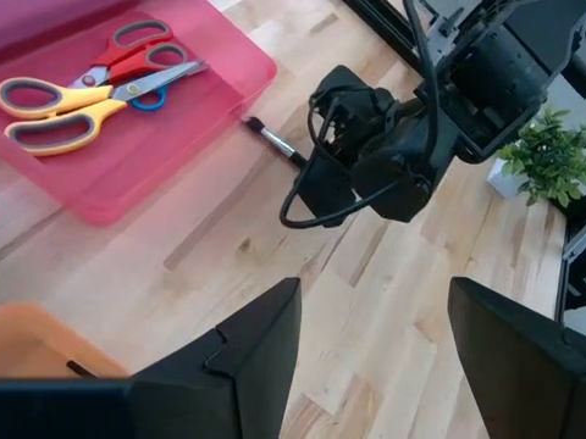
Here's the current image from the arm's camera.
how much further forward from fingertips to the slim dark-handled brush
(Unit: mm) No need to be exact. Return JSON.
Answer:
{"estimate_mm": 390}
Relative to the gripper, where exactly is the red-handled scissors: left/right, above/below, ahead/behind in mm? No need to be exact. Return JSON. Count right and up and forward as positive.
Answer:
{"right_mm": -234, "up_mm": 74, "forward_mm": 338}
left/right + up/down from the tool axis to the slim dark-handled brush
(Unit: mm) No need to be exact. Return JSON. Positive means right and up.
Answer:
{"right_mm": -117, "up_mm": 8}
